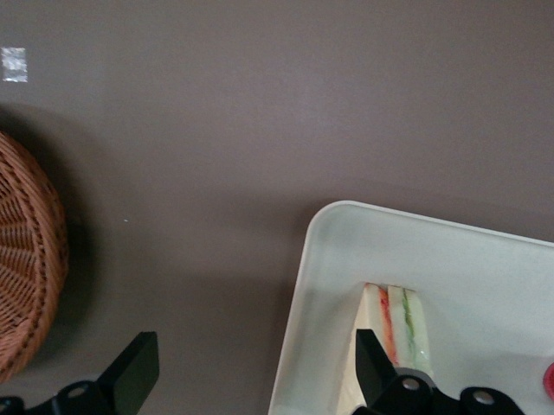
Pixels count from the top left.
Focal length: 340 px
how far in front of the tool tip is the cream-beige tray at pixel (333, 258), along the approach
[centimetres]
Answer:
about 13.7 centimetres
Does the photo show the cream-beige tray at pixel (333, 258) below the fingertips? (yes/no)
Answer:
no
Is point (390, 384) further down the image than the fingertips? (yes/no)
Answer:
yes
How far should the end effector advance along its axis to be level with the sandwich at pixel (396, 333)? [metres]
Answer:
about 0.097 metres
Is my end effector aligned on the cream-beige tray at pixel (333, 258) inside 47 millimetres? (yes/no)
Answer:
no
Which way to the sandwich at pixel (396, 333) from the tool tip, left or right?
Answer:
right
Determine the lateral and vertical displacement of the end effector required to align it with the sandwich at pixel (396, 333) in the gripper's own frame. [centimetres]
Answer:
right by 10.7 centimetres, down by 6.2 centimetres
